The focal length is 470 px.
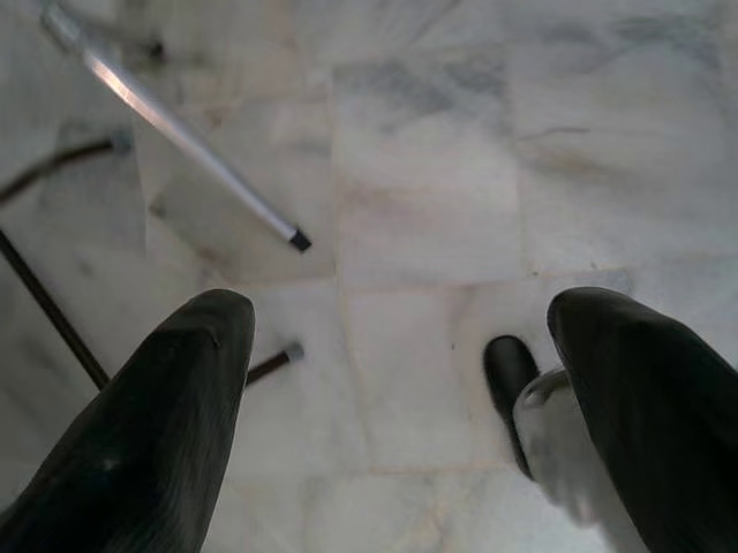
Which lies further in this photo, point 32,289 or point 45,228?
point 45,228

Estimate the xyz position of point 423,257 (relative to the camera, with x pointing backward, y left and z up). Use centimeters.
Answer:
(-65.8, -7.1, 2.7)

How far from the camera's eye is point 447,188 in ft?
2.171

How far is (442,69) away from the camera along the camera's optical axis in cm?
68.1

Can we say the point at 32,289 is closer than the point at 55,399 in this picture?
Yes

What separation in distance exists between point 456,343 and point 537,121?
1.087 feet

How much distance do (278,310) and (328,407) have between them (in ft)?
0.514

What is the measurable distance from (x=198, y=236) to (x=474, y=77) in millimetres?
480

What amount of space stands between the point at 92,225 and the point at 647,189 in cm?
87.4

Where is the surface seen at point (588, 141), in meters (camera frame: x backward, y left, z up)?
(-0.637, -0.295, 0.186)

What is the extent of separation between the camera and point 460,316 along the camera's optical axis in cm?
64.2

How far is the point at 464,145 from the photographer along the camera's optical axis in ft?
2.178

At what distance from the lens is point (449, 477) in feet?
2.051

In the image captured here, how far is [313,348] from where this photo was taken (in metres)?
0.671

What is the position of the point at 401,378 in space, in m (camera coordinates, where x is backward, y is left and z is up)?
(-0.647, -0.039, -0.141)

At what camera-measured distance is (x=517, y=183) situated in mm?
647

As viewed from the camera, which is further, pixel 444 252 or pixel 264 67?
pixel 264 67

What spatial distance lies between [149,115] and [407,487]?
22.03 inches

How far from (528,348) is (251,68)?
61.0 centimetres

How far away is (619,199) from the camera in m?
0.623

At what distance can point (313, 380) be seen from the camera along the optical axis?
66.7 centimetres
